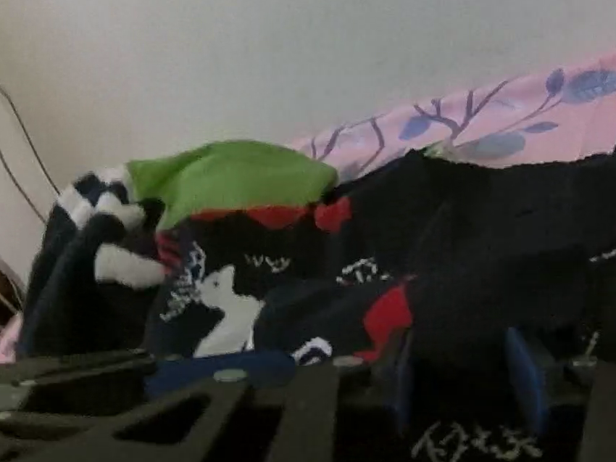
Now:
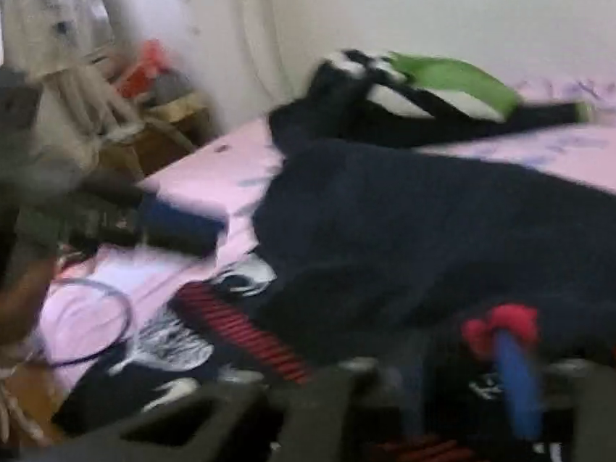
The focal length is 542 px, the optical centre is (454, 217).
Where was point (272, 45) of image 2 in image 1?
[45, 173]
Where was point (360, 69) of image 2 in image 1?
[89, 209]
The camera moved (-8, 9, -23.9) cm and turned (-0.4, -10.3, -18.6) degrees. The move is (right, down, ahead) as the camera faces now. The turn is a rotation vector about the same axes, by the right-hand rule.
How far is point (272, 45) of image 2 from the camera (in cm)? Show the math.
Same point in image 1: (45, 173)
Lens distortion: too large to triangulate
Estimated depth ≈ 95.4 cm
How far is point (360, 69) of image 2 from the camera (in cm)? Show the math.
Same point in image 1: (89, 209)
Lens distortion: too large to triangulate
Estimated depth ≈ 61.4 cm
